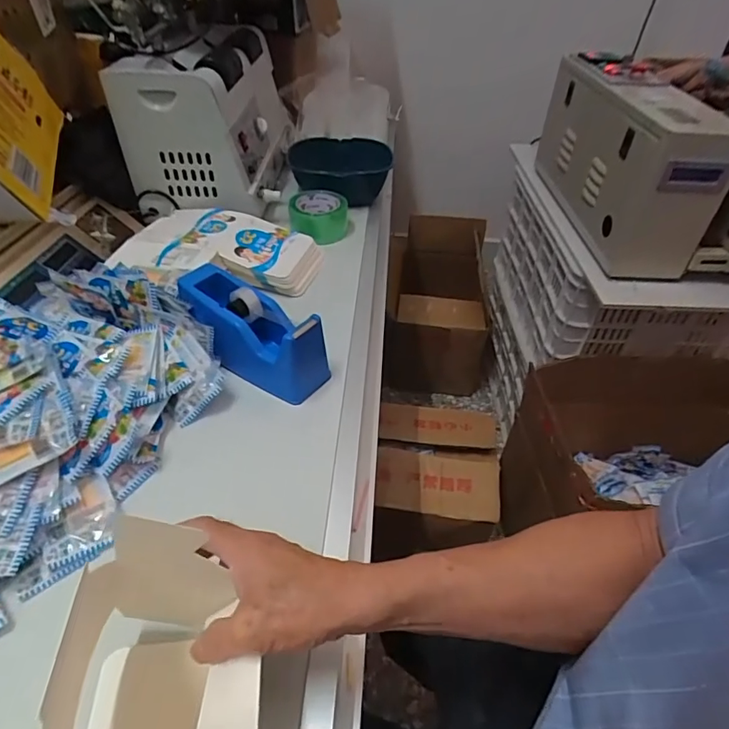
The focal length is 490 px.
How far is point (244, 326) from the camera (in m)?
0.557
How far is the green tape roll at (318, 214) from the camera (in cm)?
89.0
